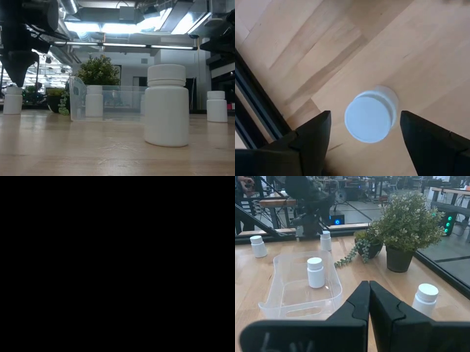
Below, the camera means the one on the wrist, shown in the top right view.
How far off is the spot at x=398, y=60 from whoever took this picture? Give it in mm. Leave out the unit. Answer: 176
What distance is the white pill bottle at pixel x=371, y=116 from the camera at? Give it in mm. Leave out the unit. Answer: 120
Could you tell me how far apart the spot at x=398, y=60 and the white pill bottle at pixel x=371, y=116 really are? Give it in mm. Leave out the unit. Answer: 84
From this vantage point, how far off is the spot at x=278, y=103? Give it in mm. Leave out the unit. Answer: 229
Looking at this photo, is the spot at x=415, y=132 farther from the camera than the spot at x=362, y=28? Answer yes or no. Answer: no
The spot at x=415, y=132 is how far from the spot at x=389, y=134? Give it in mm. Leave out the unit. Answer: 111
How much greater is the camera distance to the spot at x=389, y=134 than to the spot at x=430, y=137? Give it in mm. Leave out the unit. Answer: 117
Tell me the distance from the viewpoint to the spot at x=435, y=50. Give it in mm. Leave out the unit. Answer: 164
